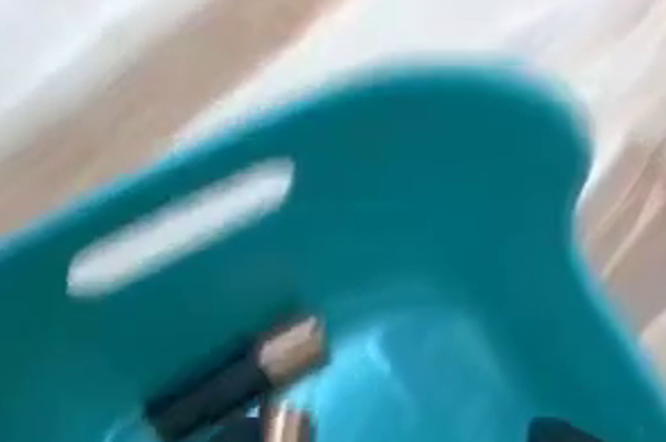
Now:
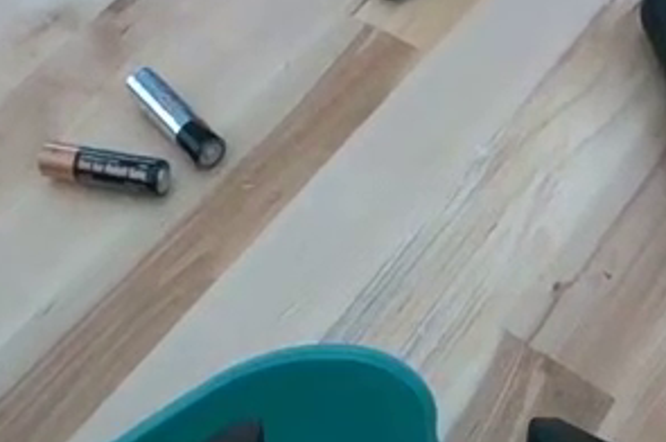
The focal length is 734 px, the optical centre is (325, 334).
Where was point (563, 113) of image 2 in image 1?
out of view
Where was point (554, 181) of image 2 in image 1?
out of view
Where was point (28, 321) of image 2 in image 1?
[92, 41]
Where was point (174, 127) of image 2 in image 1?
out of view
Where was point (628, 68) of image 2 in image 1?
out of view
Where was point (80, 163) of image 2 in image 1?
out of view
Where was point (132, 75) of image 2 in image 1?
out of view
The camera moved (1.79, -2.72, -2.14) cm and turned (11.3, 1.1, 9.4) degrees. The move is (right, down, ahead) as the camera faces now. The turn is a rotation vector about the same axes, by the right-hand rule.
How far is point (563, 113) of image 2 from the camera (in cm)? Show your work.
In image 1: out of view, so can't triangulate
Depth ≈ 27.5 cm
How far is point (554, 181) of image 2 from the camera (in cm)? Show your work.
In image 1: out of view, so can't triangulate
Depth ≈ 26.3 cm
